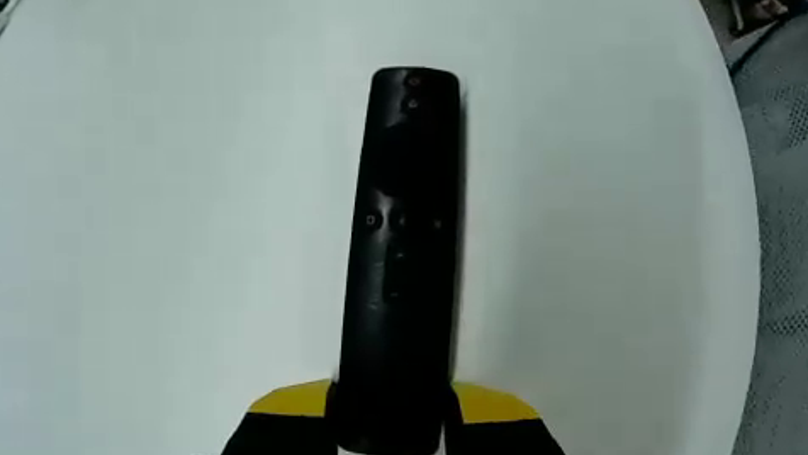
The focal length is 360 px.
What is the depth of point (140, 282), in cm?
14.0
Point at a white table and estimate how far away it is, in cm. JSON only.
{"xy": [177, 106], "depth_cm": 16.6}
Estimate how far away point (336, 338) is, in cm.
13.2
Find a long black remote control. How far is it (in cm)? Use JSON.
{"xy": [404, 252], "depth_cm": 11.7}
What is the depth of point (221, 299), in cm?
13.7
